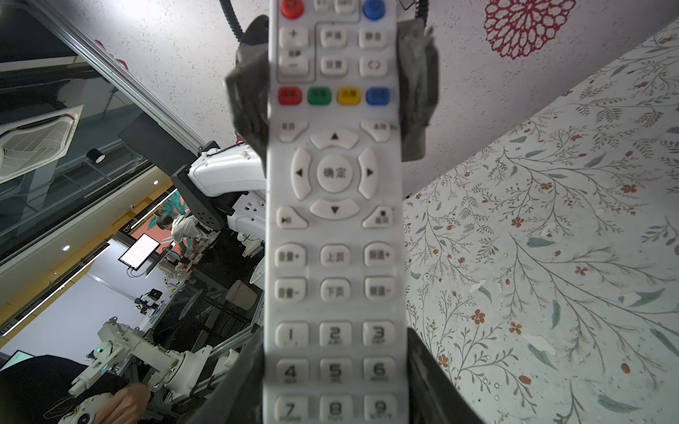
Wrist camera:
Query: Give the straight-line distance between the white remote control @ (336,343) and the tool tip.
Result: 2.3 centimeters.
